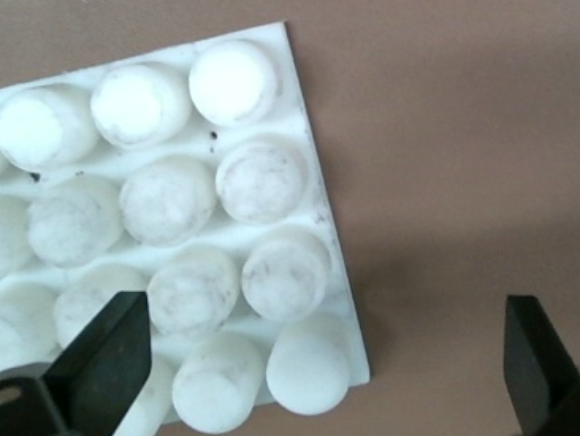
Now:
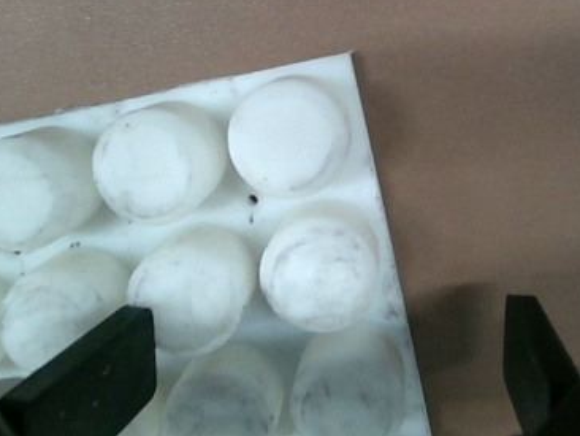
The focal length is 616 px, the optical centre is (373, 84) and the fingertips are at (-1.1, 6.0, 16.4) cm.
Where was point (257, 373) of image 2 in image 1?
[217, 261]
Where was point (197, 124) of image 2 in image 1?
[167, 77]
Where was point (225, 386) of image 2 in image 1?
[193, 268]
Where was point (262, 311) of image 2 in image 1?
[220, 217]
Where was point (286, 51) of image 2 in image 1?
[234, 22]
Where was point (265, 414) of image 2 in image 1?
[223, 290]
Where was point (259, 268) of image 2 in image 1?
[215, 181]
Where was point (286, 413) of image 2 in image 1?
[239, 291]
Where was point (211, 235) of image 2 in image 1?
[180, 160]
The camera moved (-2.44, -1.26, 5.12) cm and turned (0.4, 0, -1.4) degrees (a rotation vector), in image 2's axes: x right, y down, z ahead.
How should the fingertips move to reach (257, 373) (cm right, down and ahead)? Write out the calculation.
Match in image 1: (217, 261)
Lens distortion: small
Without the rotation = (217, 261) rotated by (-0.4, 0, 1.4) degrees = (212, 262)
Parallax in y = 262 − 373 = -111 px
Pixels from centre = 262 − 84 = 178 px
Depth = (focal length × move down − pixels from centre × move ahead) ÷ parallax = (616 × (-1.26) − 178 × 5.12) ÷ (-111) = (-776.16 − 911.36) ÷ (-111) = -1687.52 ÷ (-111) = 15.2 cm
Right of the camera = (x − centre x) × depth ÷ focal length = (257 − 373) × 15.2 ÷ 616 = -2.9 cm
Down from the camera = (y − centre y) × depth ÷ focal length = (373 − 84) × 15.2 ÷ 616 = 7.1 cm
Offset = (right, down, depth) − fingertips = (-2.9, 7.1, 15.2) − (-1.1, 6.0, 16.4) = (-1.8, 1.1, -1.2) cm
If I closed now, would that point be between the fingertips? maybe
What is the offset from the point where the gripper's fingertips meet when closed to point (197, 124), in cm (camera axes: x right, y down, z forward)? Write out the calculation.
Match in image 1: (167, 77)
Lens distortion: small
Without the rotation = (167, 77) rotated by (-0.4, 0, 1.4) degrees = (167, 76)
Parallax in y = 76 − 124 = -48 px
Pixels from centre = 76 − 84 = -8 px
Depth = (focal length × move down − pixels from centre × move ahead) ÷ parallax = (616 × (-1.26) − (-8) × 5.12) ÷ (-48) = (-776.16 − (-40.96)) ÷ (-48) = -735.2 ÷ (-48) = 15.3 cm
Right of the camera = (x − centre x) × depth ÷ focal length = (197 − 373) × 15.3 ÷ 616 = -4.4 cm
Down from the camera = (y − centre y) × depth ÷ focal length = (124 − 84) × 15.3 ÷ 616 = 1.0 cm
Offset = (right, down, depth) − fingertips = (-4.4, 1.0, 15.3) − (-1.1, 6.0, 16.4) = (-3.3, -5.0, -1.1) cm
If I closed now, would that point be between the fingertips? no
